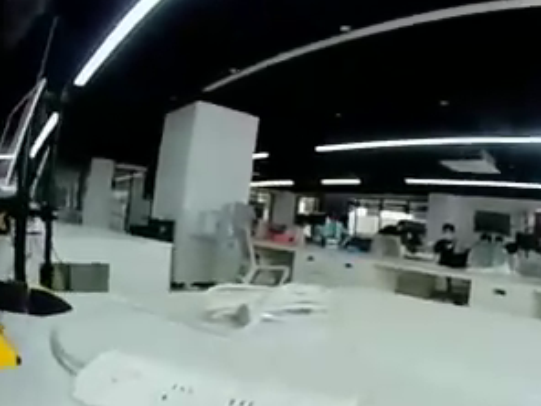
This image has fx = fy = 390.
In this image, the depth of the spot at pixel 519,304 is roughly 186 centimeters.
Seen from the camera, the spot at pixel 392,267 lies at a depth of 270 centimeters.
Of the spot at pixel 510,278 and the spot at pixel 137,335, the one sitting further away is the spot at pixel 510,278.
